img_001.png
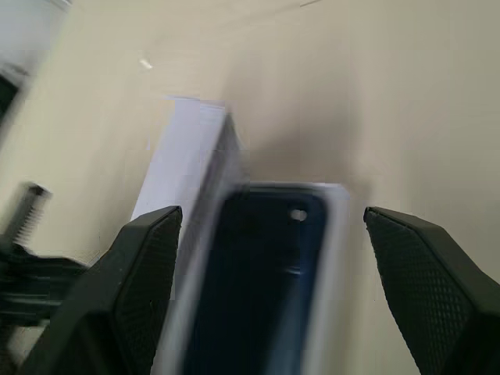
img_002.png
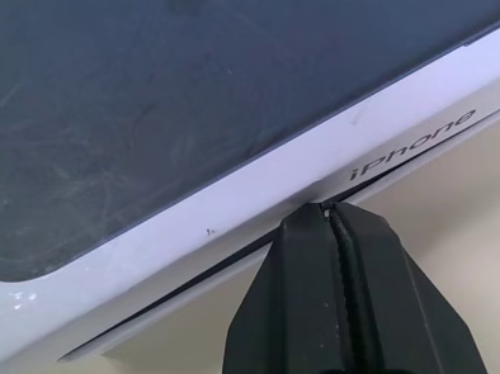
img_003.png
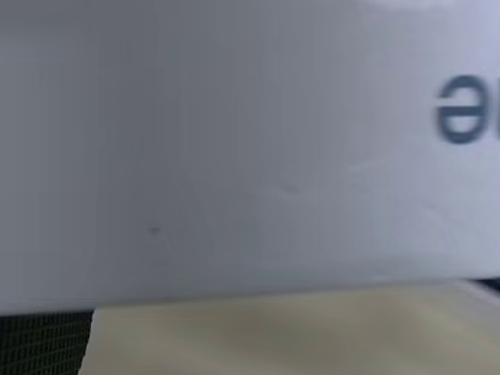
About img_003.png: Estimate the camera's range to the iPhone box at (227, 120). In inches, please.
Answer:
About 2.1 in.
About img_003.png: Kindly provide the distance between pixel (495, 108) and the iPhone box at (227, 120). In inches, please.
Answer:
About 1.0 in.
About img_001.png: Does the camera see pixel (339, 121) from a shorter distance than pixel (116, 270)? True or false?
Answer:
False.
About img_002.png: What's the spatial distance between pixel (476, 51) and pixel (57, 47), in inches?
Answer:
About 3.1 in.
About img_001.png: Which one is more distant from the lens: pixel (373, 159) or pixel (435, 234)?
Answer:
Pixel (373, 159).
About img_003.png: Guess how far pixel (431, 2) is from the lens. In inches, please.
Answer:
About 2.1 in.
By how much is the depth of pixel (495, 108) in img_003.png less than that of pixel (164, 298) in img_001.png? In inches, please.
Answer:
1.0 in.
